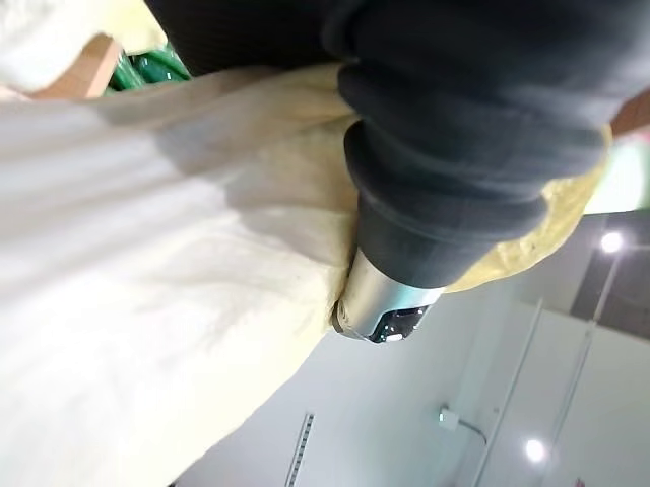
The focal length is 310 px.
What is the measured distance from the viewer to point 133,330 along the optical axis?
0.274 ft

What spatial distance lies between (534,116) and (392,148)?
35mm

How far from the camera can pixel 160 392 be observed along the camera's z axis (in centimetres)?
8.5

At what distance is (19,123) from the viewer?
9.1 cm

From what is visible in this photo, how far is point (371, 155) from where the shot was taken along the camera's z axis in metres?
0.095

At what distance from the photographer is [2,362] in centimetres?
6.6

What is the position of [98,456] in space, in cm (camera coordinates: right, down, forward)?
(-5.7, 4.9, 7.4)

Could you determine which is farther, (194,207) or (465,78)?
(194,207)

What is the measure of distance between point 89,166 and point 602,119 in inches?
5.18

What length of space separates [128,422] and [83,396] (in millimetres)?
13

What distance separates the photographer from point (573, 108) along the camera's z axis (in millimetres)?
73

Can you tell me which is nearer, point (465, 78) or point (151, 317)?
point (465, 78)

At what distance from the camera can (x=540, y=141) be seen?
0.253 ft

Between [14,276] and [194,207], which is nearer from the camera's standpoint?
[14,276]

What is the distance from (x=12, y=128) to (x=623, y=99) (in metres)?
0.166

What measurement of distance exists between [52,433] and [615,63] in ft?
0.479

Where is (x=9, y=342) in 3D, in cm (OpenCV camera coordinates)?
(-7.1, 2.0, 6.7)

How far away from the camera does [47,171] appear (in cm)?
8.2

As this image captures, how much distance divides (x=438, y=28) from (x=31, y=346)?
11.2cm

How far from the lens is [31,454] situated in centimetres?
6.6

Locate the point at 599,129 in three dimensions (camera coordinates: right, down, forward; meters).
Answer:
(0.062, -0.029, 0.072)
